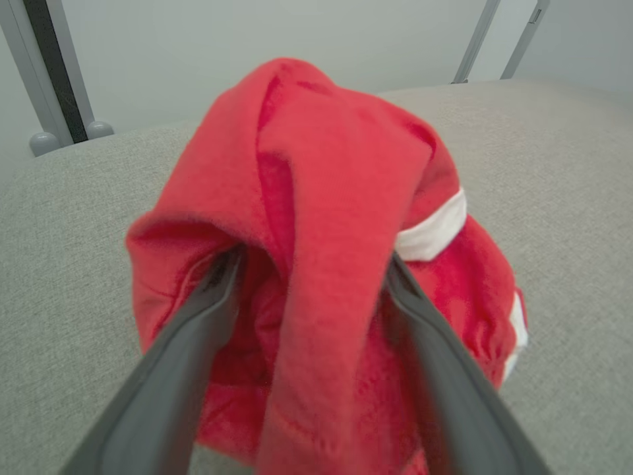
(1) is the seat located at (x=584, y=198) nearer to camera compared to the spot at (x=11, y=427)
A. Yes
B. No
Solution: B
